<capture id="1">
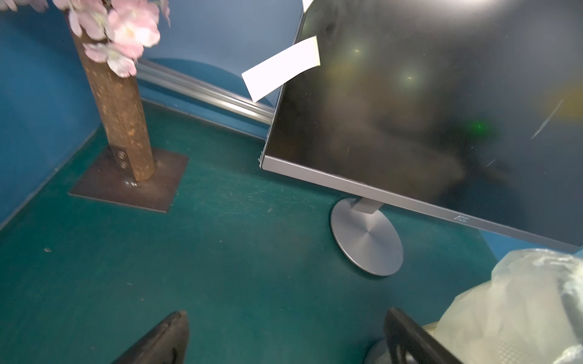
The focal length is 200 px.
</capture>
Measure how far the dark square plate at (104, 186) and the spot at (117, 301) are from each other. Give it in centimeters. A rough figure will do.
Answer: about 18 cm
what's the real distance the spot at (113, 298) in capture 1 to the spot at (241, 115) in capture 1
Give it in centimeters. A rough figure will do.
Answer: about 43 cm
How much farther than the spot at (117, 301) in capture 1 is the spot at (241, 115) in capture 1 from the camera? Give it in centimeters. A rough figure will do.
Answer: about 26 cm
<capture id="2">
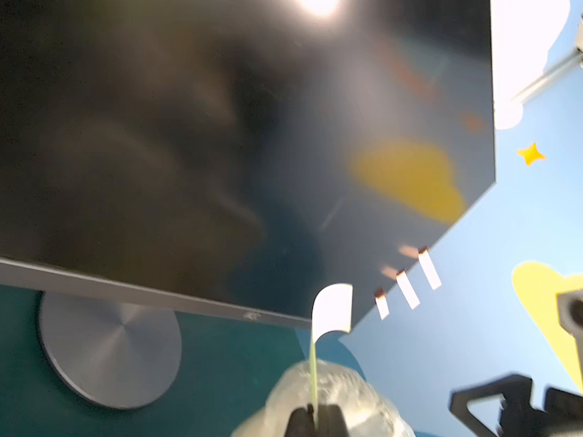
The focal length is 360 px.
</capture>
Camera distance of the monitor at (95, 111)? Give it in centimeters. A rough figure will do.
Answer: about 18 cm
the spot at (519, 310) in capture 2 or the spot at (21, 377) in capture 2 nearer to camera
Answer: the spot at (21, 377) in capture 2
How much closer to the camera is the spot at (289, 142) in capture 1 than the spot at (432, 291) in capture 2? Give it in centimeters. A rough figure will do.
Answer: 61 cm
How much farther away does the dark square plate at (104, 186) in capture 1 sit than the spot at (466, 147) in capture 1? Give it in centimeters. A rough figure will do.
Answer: about 11 cm
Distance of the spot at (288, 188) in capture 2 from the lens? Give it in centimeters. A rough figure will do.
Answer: about 30 cm
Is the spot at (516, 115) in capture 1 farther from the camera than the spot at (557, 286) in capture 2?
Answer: no
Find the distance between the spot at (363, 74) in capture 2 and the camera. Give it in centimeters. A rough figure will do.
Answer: about 26 cm
